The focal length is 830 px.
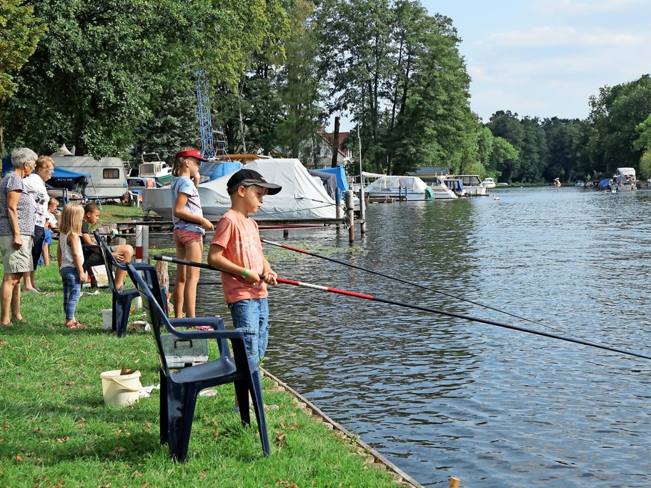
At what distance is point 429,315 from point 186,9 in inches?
805

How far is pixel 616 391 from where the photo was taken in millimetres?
8928

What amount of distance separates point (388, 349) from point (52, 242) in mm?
13661

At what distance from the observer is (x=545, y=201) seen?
256 ft

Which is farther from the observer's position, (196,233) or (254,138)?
(254,138)

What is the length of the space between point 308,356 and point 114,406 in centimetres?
392

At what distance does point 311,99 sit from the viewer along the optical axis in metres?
68.3

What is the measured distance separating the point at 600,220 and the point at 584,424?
119ft

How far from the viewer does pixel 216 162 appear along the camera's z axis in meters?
36.3

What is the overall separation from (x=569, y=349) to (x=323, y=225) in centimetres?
1963

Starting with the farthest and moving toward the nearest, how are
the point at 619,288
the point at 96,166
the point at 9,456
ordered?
the point at 96,166
the point at 619,288
the point at 9,456

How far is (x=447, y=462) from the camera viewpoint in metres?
6.72

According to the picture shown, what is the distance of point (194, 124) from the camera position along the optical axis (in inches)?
2309

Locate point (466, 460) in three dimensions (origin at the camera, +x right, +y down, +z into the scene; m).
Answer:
(1.16, 1.78, 6.78)

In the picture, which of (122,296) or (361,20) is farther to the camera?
(361,20)

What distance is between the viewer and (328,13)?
7588cm

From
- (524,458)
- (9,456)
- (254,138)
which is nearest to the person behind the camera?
(9,456)

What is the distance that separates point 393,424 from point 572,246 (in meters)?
20.6

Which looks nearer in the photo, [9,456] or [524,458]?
[9,456]

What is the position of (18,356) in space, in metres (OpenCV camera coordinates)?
(-2.95, 1.08, 7.96)

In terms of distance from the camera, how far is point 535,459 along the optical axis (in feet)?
22.4

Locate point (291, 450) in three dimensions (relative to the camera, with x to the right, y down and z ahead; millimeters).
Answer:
(-233, 1433, 5744)

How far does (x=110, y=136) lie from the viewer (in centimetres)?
3398
